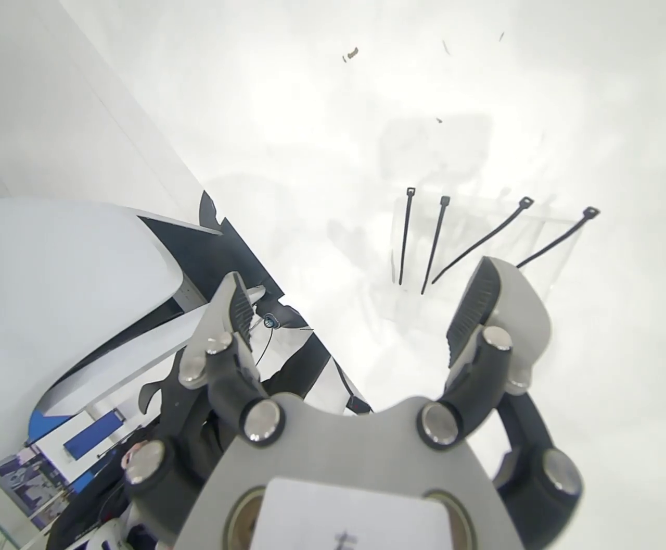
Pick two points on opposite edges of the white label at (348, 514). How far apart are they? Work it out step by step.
Actual span ≈ 3.4 cm
Edges: (259, 514), (447, 514)
Span in the image = 447 − 259 = 188 px
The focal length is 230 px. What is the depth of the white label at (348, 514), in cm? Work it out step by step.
Depth = focal length × actual span ÷ span in the image = 230 × 3.4 ÷ 188 = 4.2 cm
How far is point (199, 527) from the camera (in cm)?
4.2
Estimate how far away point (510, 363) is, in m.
0.076
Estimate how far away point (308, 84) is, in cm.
17.6
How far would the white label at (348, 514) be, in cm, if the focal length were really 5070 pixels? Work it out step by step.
Depth = focal length × actual span ÷ span in the image = 5070 × 3.4 ÷ 188 = 91.7 cm
